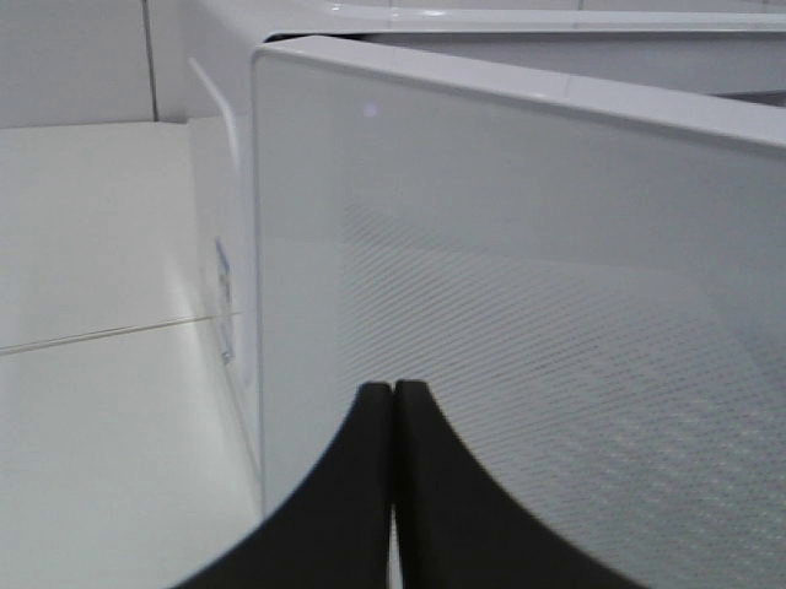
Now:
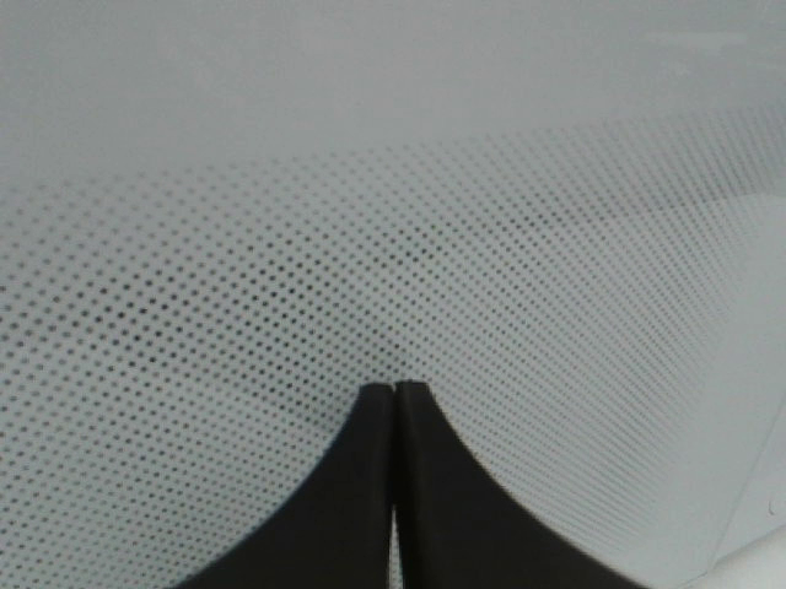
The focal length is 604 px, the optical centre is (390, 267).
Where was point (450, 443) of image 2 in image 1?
on the gripper
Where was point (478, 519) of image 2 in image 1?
on the gripper
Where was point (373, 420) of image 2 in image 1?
on the gripper
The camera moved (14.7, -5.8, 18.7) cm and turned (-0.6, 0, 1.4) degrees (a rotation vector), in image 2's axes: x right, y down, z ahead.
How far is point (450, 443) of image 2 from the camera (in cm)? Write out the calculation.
In image 1: it moves with the camera, so can't triangulate
Depth ~ 9.2 cm
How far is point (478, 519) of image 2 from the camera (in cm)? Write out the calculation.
In image 1: it moves with the camera, so can't triangulate
Depth ~ 7.2 cm
